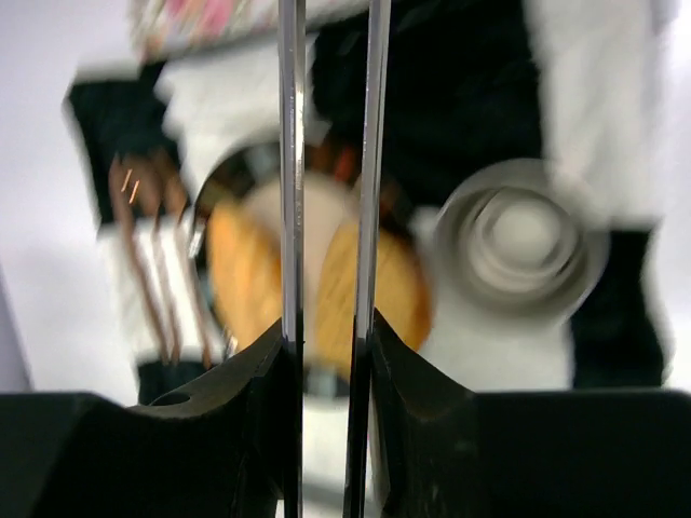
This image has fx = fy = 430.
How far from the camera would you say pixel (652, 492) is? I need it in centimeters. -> 2.9 centimeters, roughly.
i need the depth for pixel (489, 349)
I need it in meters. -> About 0.297 meters from the camera.
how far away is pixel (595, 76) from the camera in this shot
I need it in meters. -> Pixel (595, 76) sits about 0.233 meters away.
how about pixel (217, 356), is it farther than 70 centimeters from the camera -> no
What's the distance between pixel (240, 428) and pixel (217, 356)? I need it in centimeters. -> ~38.8 centimeters
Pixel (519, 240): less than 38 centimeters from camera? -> yes
